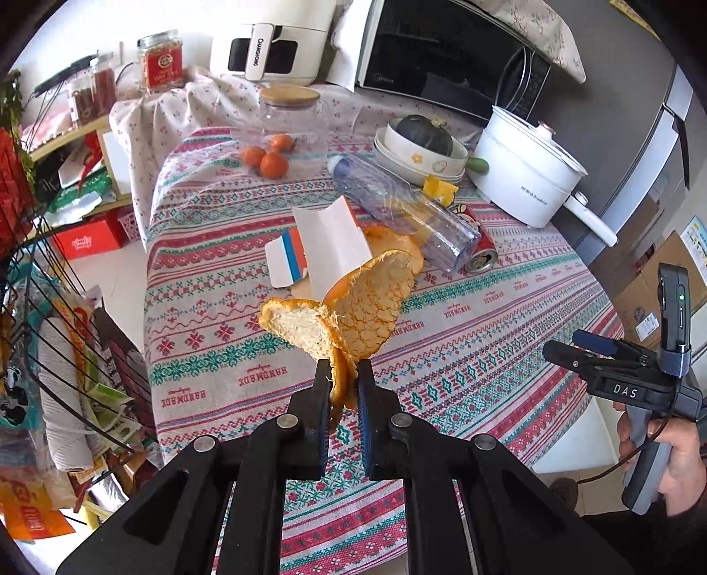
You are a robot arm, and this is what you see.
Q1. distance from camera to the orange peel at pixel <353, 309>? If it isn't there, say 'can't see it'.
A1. roughly 121 mm

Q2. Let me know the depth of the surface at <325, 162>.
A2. roughly 404 mm

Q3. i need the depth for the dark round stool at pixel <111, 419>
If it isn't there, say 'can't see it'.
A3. can't see it

